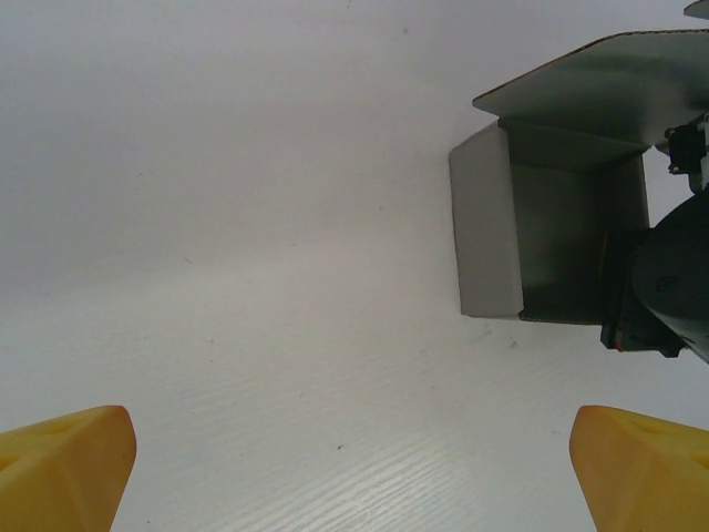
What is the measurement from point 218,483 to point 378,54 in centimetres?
24.1

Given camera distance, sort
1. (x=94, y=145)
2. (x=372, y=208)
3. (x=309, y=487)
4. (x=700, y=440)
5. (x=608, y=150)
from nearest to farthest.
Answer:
(x=700, y=440) → (x=94, y=145) → (x=309, y=487) → (x=372, y=208) → (x=608, y=150)

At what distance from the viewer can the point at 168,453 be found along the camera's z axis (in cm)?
18.3

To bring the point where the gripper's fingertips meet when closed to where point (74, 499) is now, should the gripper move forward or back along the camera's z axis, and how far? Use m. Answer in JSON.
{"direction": "back", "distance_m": 0.018}

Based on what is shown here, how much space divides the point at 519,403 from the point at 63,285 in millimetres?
251

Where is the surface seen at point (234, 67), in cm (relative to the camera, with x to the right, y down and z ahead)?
(-5.8, -10.0, 21.6)

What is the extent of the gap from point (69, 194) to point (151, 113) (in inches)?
2.00

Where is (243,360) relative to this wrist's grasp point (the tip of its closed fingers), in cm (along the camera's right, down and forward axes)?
(-5.1, 0.9, 10.7)

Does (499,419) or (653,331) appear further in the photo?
(499,419)

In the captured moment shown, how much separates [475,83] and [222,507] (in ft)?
0.924

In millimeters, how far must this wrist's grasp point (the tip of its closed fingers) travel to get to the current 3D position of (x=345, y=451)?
135

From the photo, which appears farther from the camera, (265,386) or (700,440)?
(265,386)

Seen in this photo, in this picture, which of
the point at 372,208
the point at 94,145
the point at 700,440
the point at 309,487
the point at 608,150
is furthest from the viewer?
the point at 608,150

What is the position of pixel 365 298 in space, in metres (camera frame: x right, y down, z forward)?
(0.008, 0.017, 0.231)

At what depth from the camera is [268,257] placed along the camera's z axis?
212 mm

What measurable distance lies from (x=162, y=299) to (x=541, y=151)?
233 millimetres

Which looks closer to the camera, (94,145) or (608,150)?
(94,145)

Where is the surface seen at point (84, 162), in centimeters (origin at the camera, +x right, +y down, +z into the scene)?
(-11.3, -4.4, 18.3)

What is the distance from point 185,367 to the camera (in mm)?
190

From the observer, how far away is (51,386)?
168 millimetres

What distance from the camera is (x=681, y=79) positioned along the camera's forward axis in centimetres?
18.4

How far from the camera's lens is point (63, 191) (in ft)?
0.586

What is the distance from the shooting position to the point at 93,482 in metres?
0.080

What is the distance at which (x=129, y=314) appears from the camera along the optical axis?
183mm

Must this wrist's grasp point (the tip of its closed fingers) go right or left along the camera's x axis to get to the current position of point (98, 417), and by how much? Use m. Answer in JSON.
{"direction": "left", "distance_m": 0.051}

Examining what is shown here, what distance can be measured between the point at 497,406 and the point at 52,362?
229 millimetres

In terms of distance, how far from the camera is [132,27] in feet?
0.651
